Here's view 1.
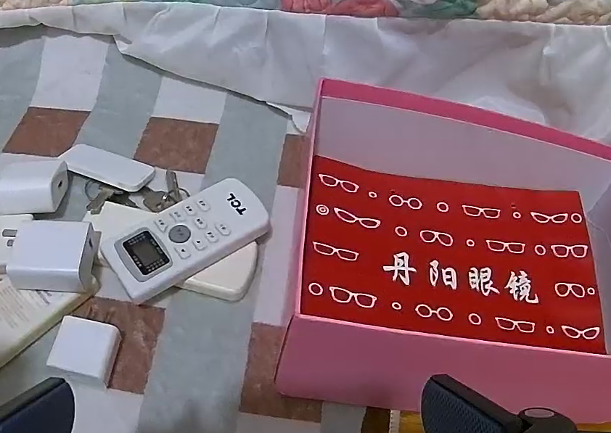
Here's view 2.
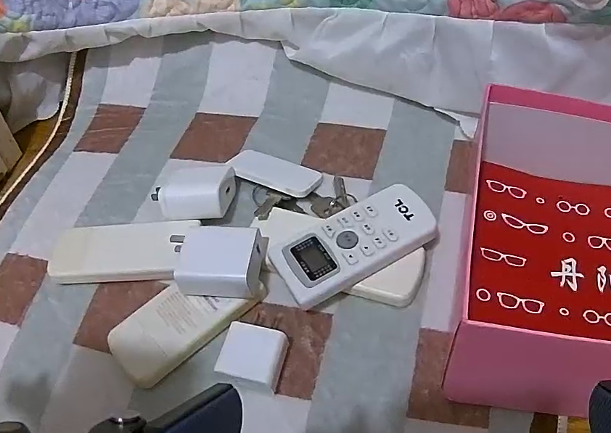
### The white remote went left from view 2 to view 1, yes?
yes

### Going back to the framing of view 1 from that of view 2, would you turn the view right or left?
right

